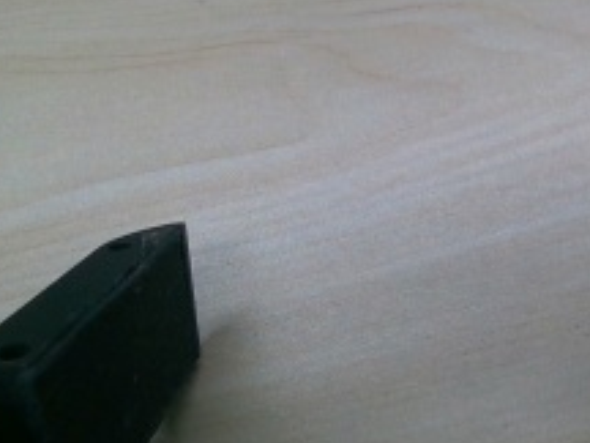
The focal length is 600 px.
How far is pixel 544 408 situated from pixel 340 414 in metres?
0.033

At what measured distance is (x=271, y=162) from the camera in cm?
12.1

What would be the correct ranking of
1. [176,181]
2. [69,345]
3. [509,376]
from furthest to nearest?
[176,181] → [509,376] → [69,345]

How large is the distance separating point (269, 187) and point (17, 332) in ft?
0.194

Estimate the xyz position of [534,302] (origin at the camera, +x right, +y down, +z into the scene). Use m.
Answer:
(0.041, 0.014, 0.098)

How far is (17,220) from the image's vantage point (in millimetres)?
125

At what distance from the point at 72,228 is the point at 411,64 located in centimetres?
7.5

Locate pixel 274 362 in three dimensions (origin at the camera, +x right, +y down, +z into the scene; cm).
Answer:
(-0.3, 2.4, 10.2)

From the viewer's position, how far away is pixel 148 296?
0.081 metres

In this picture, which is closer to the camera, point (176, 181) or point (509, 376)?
point (509, 376)

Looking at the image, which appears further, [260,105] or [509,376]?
[260,105]

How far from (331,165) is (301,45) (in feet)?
0.107

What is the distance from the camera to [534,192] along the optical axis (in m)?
0.107

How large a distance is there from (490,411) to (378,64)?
75 millimetres

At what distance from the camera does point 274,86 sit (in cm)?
13.0

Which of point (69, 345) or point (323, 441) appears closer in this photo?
point (69, 345)

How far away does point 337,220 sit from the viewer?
11.2 cm

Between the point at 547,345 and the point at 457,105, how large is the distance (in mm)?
53

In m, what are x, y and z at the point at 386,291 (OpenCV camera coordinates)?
(0.016, 0.012, 0.104)

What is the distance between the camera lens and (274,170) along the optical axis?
12.0 centimetres

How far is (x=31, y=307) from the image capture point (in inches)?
2.84

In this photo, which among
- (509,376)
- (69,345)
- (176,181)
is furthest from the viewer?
(176,181)

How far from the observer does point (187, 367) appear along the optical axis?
99mm
